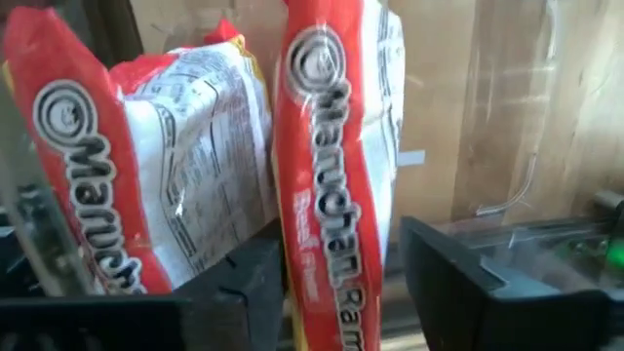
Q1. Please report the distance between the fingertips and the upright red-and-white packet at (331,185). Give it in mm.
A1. 32 millimetres

